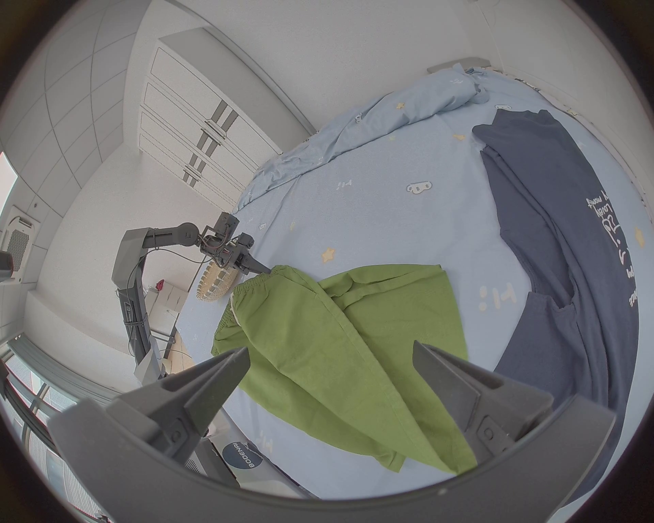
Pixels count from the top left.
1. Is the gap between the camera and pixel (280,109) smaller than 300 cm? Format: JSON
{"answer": true}
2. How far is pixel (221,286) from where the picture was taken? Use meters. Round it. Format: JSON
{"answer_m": 0.52}
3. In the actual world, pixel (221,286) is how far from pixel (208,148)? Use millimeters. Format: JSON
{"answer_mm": 1613}
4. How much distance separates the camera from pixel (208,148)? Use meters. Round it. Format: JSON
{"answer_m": 1.32}
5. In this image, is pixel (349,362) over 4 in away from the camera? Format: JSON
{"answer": true}
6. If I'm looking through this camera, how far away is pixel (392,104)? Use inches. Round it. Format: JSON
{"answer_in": 19}
